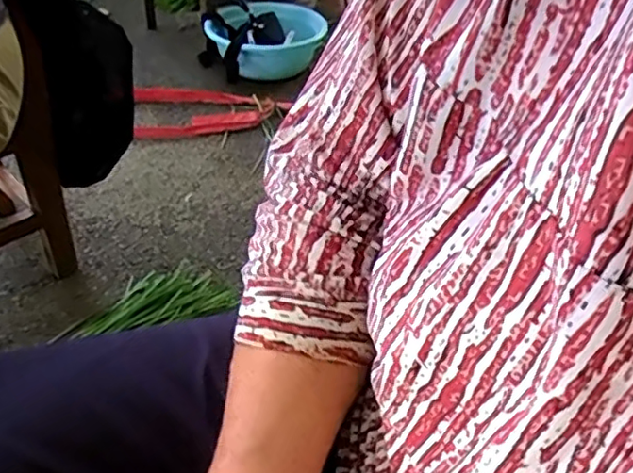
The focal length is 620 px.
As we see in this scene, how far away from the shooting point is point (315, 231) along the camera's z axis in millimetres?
293

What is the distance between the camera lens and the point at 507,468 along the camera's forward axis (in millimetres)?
208

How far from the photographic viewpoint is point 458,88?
0.694 feet

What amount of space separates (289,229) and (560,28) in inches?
5.94

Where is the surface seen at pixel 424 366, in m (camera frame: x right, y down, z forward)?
(0.040, 0.048, 0.230)

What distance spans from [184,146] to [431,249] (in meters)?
1.22

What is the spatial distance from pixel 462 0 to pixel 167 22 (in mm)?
2047

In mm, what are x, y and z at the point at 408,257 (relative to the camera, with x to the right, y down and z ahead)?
(35, 8, 238)

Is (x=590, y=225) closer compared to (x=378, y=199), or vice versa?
(x=590, y=225)

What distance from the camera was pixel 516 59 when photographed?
0.656 feet

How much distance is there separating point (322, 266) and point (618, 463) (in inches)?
5.62

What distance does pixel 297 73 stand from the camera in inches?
66.80

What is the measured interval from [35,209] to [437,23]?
888 mm

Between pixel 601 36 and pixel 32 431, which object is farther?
pixel 32 431

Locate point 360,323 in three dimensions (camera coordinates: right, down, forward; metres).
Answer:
(0.020, 0.040, 0.287)

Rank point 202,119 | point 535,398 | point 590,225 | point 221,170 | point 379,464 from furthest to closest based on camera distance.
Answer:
1. point 202,119
2. point 221,170
3. point 379,464
4. point 535,398
5. point 590,225

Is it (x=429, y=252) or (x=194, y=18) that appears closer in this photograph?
(x=429, y=252)

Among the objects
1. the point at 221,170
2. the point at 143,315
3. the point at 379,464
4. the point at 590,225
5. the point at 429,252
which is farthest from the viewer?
the point at 221,170

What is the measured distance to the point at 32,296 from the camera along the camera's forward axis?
1.01m

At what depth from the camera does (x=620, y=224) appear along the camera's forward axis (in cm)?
16.5

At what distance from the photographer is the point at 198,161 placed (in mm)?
1342

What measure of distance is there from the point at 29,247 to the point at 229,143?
0.50 m

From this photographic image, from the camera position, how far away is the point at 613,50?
6.60 inches
